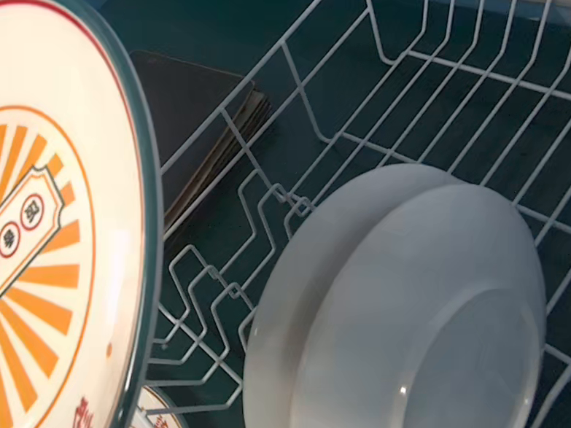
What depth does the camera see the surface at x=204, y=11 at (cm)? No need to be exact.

69cm

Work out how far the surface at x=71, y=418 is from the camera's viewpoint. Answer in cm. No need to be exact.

13cm

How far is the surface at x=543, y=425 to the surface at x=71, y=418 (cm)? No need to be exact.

33cm

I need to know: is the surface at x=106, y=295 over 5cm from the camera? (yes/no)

Yes

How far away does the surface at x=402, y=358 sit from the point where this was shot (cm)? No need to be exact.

25cm

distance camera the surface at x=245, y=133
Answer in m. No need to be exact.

0.52m

